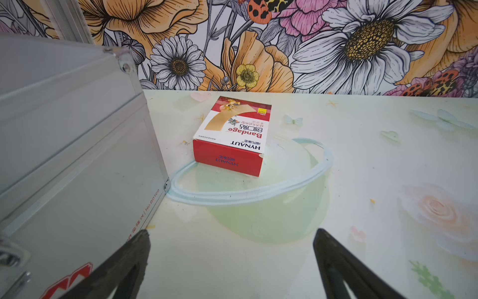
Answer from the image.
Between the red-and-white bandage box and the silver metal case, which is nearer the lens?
Pretty sure it's the silver metal case.
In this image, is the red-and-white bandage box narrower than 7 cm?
No.
